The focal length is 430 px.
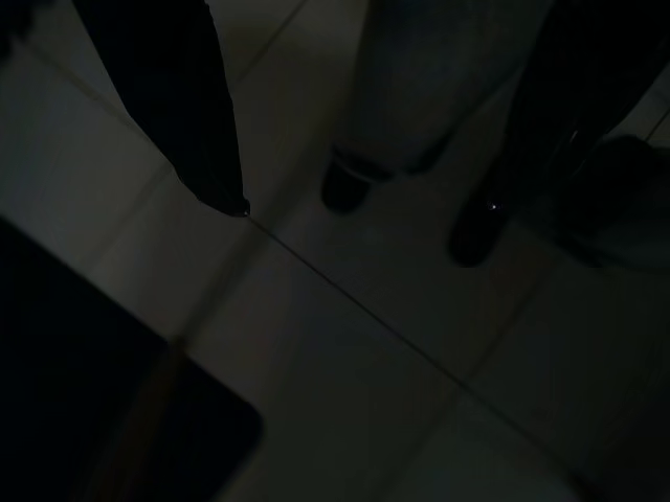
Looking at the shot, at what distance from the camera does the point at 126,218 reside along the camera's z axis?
0.679 m

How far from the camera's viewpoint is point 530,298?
63.7 centimetres

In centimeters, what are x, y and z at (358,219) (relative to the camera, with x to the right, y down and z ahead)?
(3.6, -4.2, 65.7)

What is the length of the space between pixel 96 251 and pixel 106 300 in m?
0.080

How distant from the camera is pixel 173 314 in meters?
0.651

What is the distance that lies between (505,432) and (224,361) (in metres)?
0.434

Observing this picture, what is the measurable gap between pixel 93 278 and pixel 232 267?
22.3 cm

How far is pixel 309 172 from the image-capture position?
2.159ft

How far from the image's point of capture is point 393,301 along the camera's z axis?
2.135ft

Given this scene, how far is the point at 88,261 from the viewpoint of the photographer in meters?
0.668

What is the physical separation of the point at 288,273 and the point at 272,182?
14.4cm

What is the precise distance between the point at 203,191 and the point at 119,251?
648mm

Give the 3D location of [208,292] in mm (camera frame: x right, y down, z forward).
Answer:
(-195, 71, 654)

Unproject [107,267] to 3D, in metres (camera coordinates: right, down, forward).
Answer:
(-0.359, 0.033, 0.665)

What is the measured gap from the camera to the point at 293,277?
0.653 metres

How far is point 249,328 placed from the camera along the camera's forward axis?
0.648 metres

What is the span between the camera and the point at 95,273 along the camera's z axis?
0.665 meters

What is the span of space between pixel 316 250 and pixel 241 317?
0.506ft
